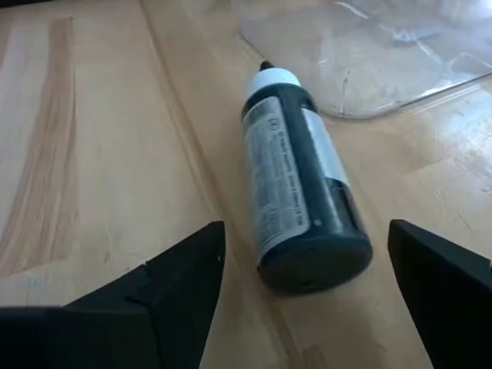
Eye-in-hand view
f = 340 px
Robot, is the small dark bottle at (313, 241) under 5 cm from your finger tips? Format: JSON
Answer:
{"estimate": true}
